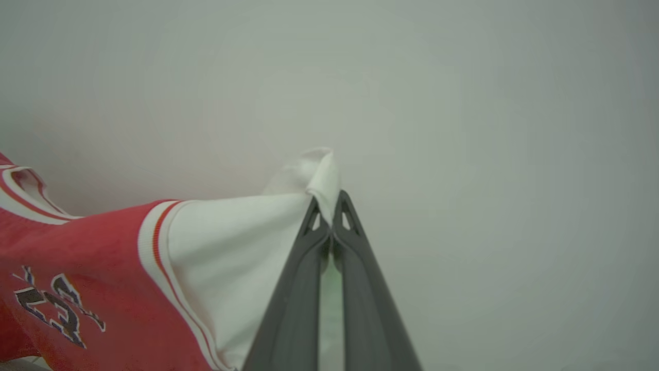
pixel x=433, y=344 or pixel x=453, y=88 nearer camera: pixel x=453, y=88
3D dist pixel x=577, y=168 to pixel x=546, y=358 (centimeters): 29
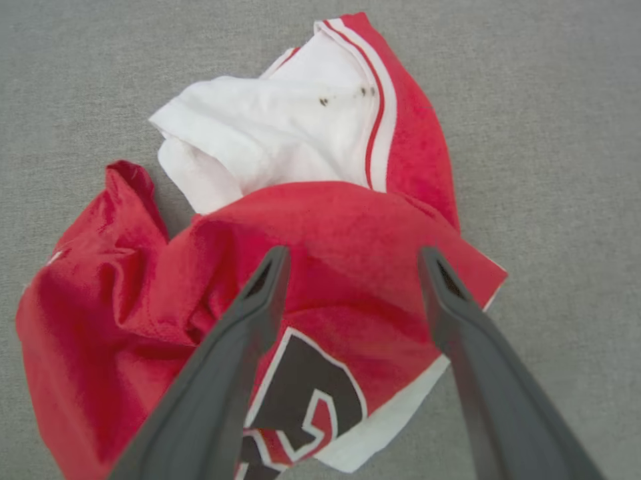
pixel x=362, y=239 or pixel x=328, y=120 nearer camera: pixel x=362, y=239
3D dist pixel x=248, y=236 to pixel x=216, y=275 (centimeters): 2
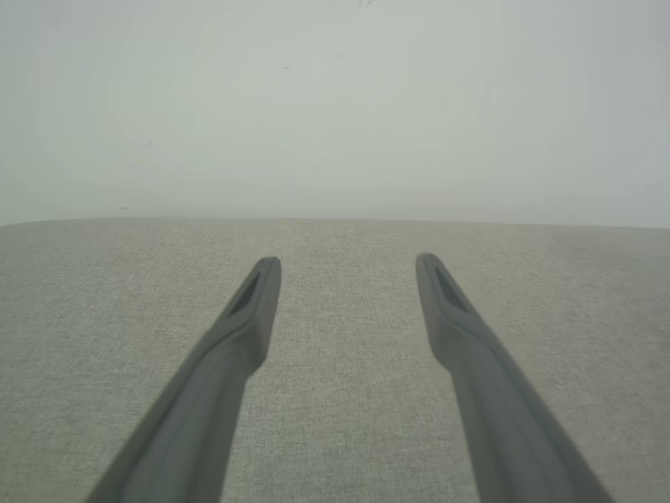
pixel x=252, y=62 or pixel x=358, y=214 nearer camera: pixel x=252, y=62
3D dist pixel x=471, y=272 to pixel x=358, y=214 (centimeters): 31
